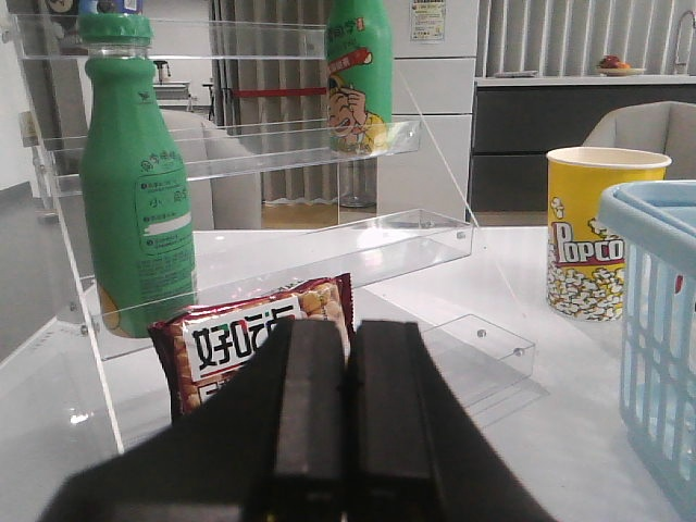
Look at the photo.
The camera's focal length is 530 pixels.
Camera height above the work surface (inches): 11
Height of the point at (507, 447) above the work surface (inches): 0
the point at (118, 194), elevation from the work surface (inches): 8
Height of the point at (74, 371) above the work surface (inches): 0
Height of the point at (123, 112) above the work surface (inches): 10
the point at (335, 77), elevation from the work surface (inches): 10
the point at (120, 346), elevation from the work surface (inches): 4
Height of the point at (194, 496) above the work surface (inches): 9
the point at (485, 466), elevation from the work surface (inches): 9
